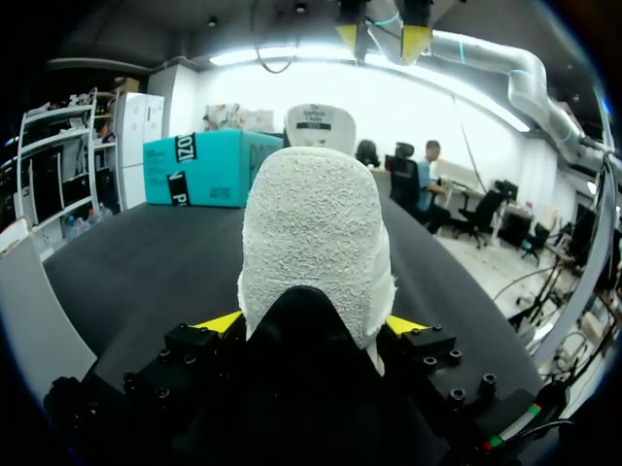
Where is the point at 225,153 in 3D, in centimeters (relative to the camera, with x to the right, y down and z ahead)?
(-16.5, -16.2, 34.3)

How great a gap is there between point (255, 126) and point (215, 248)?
2.88 meters

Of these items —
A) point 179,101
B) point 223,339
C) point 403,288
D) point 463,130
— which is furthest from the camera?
point 463,130

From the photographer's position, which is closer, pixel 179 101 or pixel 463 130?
pixel 179 101

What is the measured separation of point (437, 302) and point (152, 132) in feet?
11.55

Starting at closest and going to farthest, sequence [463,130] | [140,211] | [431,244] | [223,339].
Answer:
[223,339]
[431,244]
[140,211]
[463,130]

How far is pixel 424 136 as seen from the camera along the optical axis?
105.42 inches

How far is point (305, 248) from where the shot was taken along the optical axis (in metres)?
0.08

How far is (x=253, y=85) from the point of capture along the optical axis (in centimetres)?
258.2

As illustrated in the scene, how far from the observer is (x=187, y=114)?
8.473ft

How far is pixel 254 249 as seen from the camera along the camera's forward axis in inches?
3.26

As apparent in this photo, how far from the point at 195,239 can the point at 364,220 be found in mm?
250

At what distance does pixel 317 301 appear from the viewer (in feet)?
0.24

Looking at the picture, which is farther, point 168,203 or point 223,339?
point 168,203

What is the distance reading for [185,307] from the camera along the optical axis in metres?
0.14

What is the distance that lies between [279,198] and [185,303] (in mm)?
133

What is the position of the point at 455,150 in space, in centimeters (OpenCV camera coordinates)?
(246.3, -152.3, 268.1)

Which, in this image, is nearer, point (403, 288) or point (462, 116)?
point (403, 288)

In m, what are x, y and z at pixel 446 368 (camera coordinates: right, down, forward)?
(0.048, 0.046, 0.050)

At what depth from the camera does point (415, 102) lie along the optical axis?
2458 millimetres

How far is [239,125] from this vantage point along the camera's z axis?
9.328 feet

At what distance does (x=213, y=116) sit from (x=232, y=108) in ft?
1.28

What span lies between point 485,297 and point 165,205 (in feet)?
2.01
